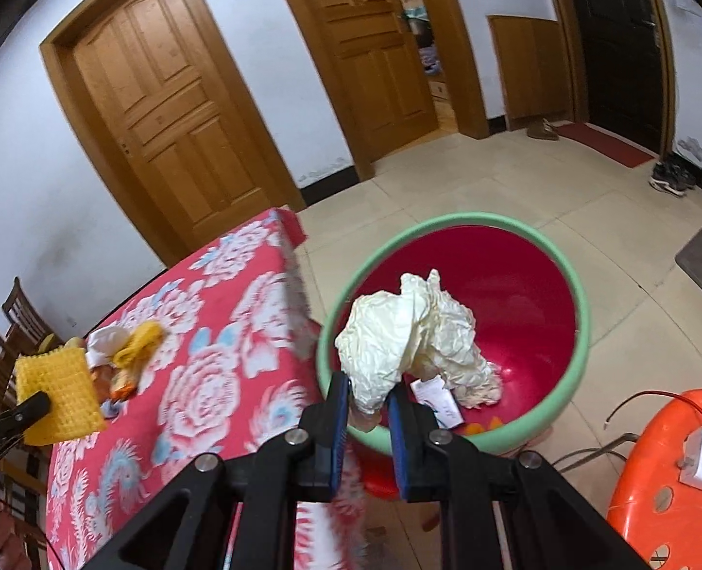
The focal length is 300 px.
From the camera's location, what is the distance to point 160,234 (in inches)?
62.20

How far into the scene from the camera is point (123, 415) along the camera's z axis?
0.254 metres

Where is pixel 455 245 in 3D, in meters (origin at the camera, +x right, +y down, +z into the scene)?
(0.117, -0.045, 0.319)

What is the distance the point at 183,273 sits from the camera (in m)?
0.440

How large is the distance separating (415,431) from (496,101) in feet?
7.237

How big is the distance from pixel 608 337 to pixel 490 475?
2.857 ft

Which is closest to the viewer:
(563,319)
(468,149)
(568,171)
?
(563,319)

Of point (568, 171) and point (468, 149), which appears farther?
point (468, 149)

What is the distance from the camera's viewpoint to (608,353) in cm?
56.5

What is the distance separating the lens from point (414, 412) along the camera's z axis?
0.287 feet

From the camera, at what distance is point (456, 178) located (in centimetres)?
143.1

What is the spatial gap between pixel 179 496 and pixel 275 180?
5.635ft

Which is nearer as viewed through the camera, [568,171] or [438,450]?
[438,450]

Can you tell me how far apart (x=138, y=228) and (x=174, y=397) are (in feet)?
5.580

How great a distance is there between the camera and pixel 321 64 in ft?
4.088

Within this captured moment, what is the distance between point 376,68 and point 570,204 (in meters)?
1.448

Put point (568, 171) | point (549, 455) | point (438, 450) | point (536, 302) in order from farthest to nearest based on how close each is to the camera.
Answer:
1. point (568, 171)
2. point (549, 455)
3. point (536, 302)
4. point (438, 450)

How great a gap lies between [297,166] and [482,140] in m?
1.221

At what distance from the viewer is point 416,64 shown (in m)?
1.695

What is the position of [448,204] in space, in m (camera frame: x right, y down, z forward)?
(0.442, -0.373, 1.282)

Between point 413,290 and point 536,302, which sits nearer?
point 413,290

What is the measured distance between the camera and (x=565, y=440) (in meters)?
0.484

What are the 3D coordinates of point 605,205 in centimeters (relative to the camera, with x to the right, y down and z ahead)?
(112.2, -38.4, 93.5)
